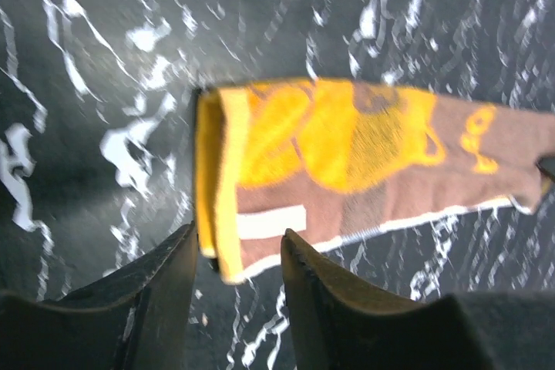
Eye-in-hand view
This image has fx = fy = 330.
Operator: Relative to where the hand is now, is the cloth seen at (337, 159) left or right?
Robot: right
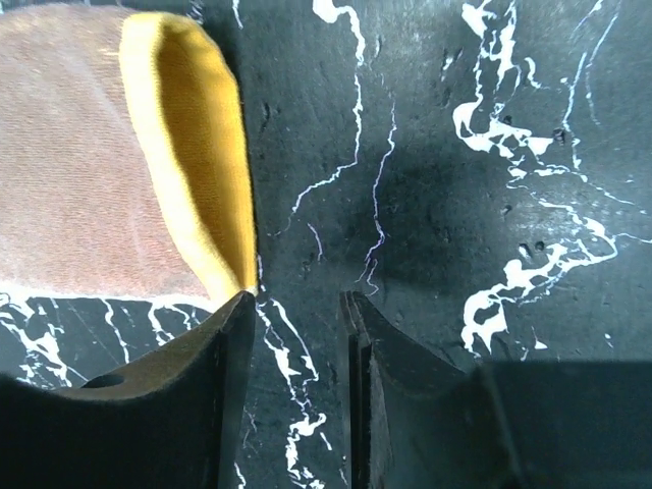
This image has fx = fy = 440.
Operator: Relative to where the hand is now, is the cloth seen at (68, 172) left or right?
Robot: left
